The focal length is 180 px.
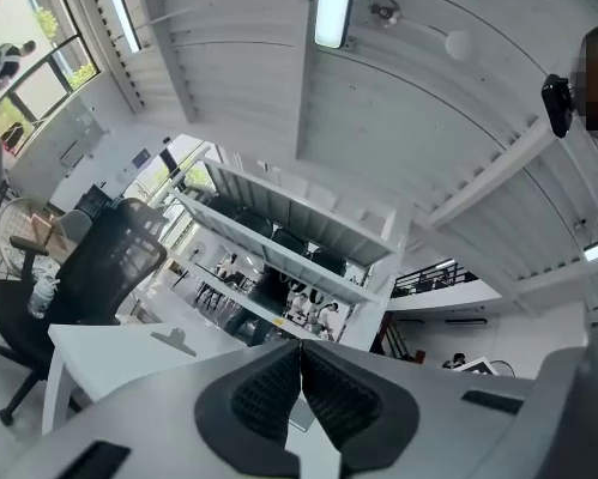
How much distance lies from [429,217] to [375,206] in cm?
81.3

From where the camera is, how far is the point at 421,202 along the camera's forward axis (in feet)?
7.324

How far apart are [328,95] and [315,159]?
93.7cm

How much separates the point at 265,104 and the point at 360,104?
123.3cm

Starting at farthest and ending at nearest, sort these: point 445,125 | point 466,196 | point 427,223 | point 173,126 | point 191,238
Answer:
1. point 191,238
2. point 173,126
3. point 427,223
4. point 466,196
5. point 445,125

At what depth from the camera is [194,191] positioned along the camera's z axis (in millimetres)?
1633

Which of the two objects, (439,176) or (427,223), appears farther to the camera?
(427,223)

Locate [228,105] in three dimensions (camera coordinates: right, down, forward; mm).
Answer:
(-1070, -2044, 2358)

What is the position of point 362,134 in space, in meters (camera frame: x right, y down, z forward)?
(0.723, -1.226, 1.901)

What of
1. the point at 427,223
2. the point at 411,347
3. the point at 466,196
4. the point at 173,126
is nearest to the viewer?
the point at 466,196

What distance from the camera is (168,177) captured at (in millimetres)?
5391

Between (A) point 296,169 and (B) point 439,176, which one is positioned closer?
(B) point 439,176

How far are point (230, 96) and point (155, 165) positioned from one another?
14.244 ft

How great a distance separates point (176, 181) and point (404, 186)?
261.2 centimetres

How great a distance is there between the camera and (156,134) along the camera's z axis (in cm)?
399.0

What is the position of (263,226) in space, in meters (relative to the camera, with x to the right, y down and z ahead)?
(-0.297, -0.106, 1.490)

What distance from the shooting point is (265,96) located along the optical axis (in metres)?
1.995

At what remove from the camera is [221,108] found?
2.448 m

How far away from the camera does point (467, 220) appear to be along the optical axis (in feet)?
6.343

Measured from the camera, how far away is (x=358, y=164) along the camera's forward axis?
2.291 metres

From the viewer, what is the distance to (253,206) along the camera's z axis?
80.81 inches

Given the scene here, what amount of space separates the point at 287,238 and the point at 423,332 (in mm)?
6770

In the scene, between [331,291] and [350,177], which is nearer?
[331,291]
